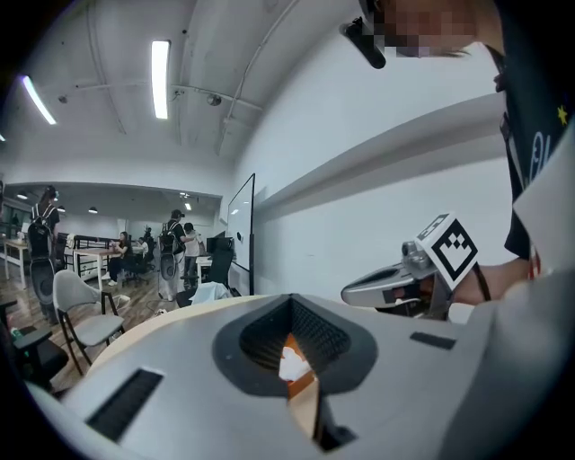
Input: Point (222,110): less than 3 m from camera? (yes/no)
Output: yes
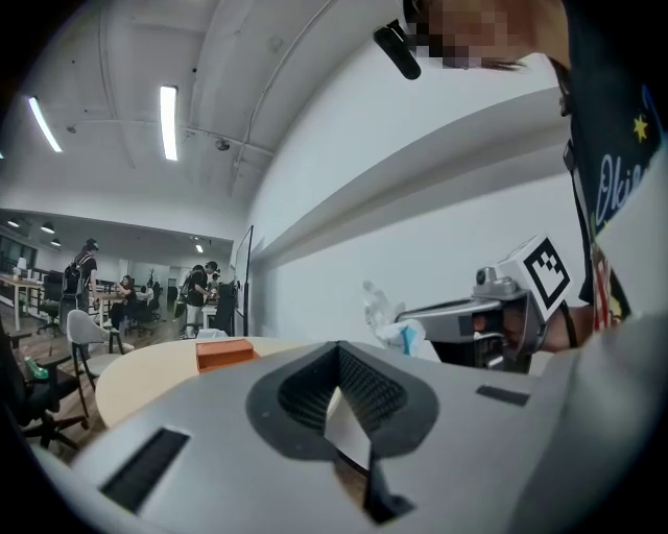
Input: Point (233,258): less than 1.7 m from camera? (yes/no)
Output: no
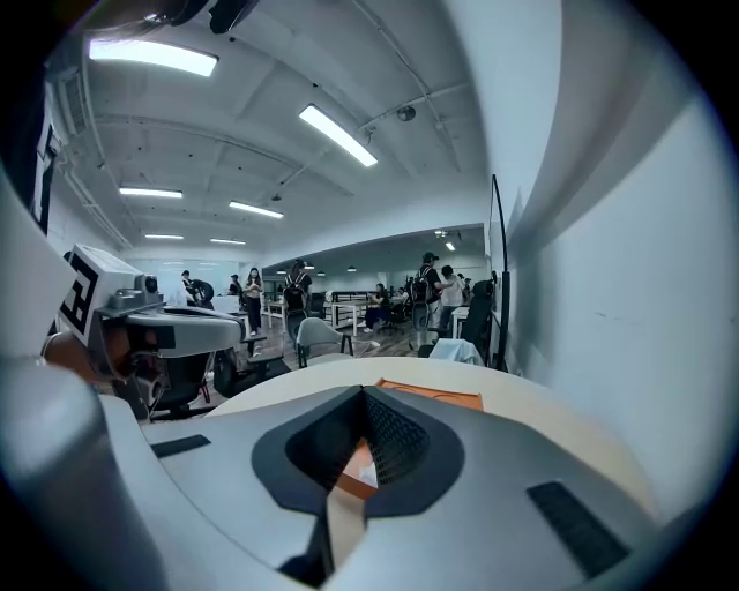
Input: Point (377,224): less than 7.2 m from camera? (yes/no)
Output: yes
